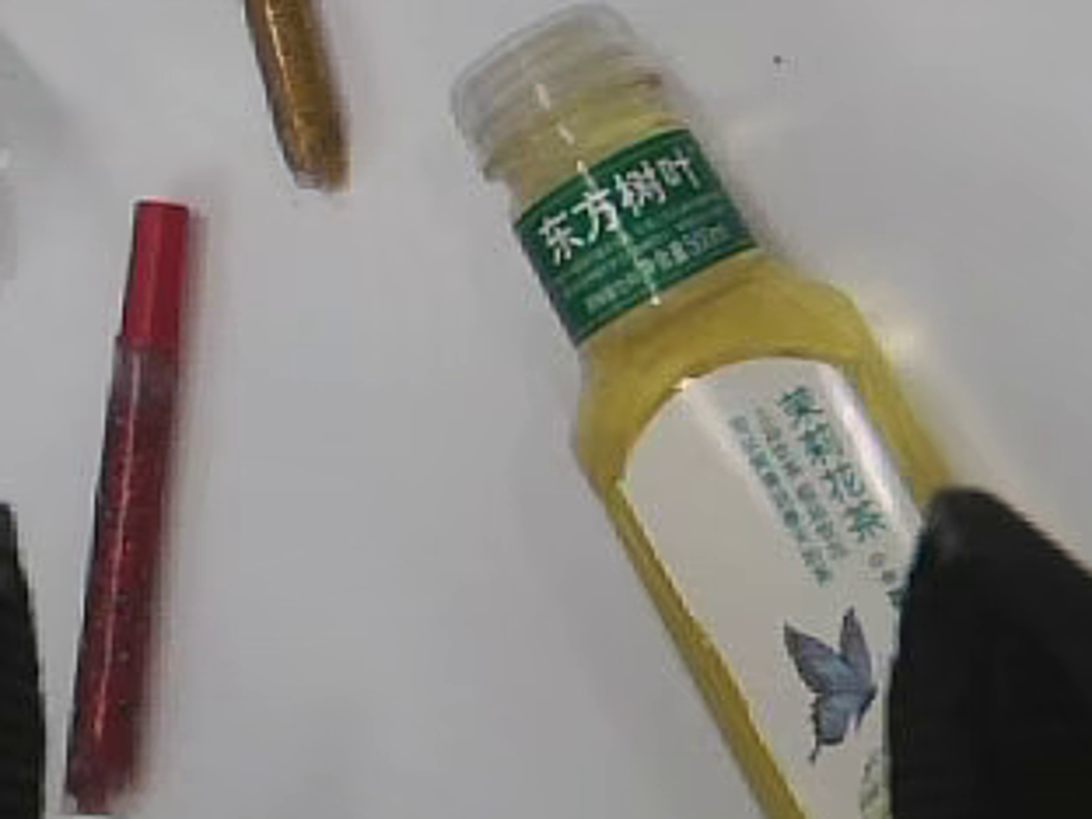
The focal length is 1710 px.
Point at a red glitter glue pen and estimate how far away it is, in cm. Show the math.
Location: (141, 393)
Edges: (97, 814), (165, 205)
Size in pixels = sqrt((165 - 97)^2 + (814 - 205)^2) = 613 px
Real size: about 12.9 cm
Depth = focal length * real size / size in pixels = 1710 * 12.9 / 613 = 36.0 cm
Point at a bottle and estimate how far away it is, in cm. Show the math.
Location: (757, 460)
Edges: (655, 606), (937, 458)
Size in pixels = sqrt((937 - 655)^2 + (606 - 458)^2) = 318 px
Real size: about 5.6 cm
Depth = focal length * real size / size in pixels = 1710 * 5.6 / 318 = 30.1 cm
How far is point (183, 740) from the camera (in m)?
0.37
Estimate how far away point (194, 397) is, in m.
0.38
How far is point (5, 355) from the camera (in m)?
0.39
